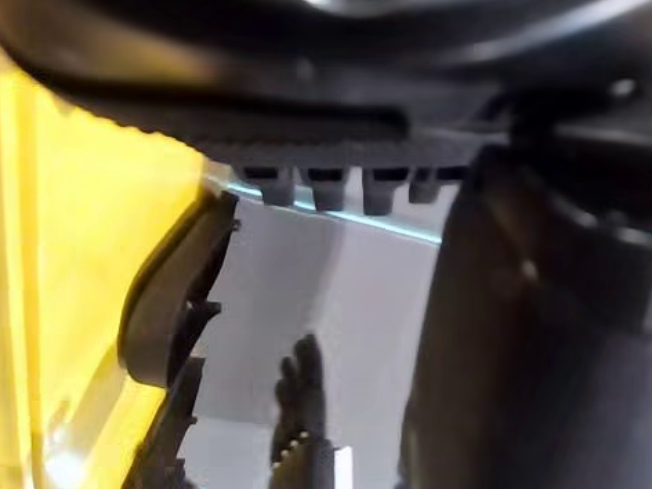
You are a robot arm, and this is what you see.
far object the surface at x=430, y=399 vs the surface at x=572, y=243 ... surface at x=430, y=399
far object the surface at x=275, y=180 vs the surface at x=171, y=29 ... surface at x=275, y=180
far object the surface at x=622, y=478 vs the surface at x=415, y=449 ... surface at x=415, y=449
the surface at x=459, y=285 depth from viewpoint (m) ... 0.061
